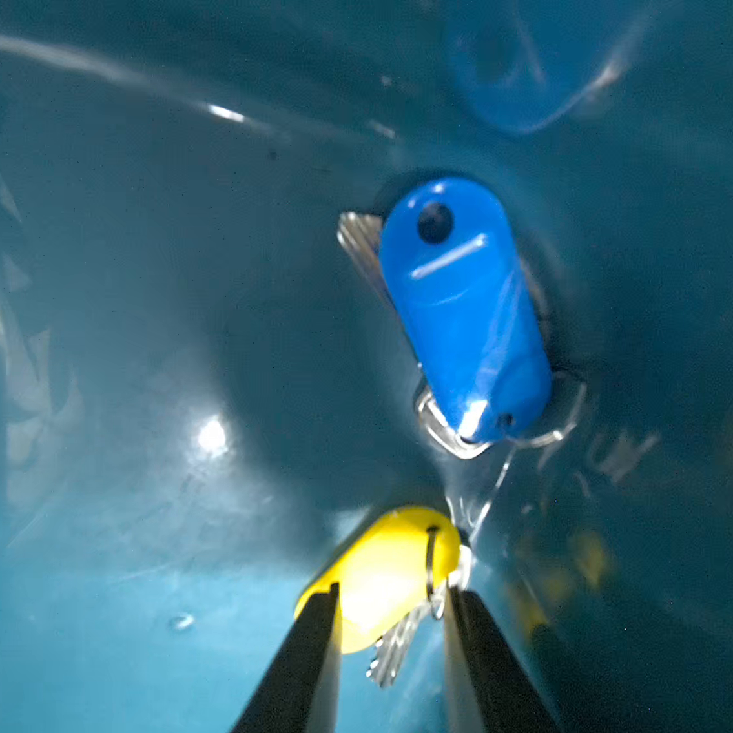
Prompt: How far ahead of the fingertips is the blue tag at column 453, row 276, measured along the gripper's pointing direction? [meters] Reply in plain English.
Response: 0.013 m from the fingertips.

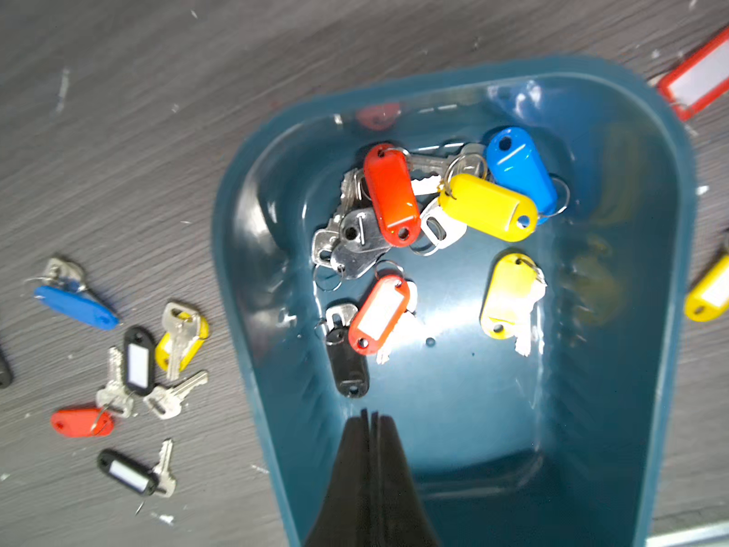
Prompt: How far ahead of the fingertips is the red-tagged key at column 387, row 172, measured along the gripper's pointing direction? [meters] Reply in plain English.
Response: 0.080 m from the fingertips.

